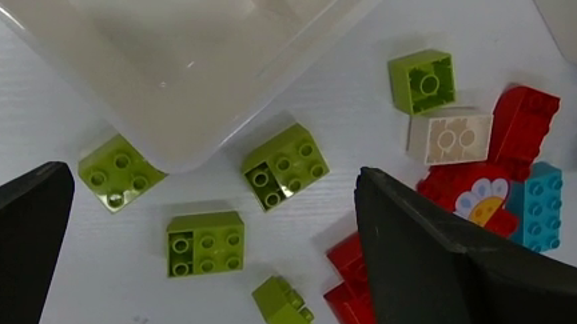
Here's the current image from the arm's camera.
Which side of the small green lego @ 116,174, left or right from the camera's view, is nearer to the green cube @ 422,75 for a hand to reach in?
right

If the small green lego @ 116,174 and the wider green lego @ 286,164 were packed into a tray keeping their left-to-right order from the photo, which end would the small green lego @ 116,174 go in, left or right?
left

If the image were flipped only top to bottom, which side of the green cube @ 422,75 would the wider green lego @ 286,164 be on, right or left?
left

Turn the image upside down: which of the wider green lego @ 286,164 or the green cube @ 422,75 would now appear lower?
the green cube

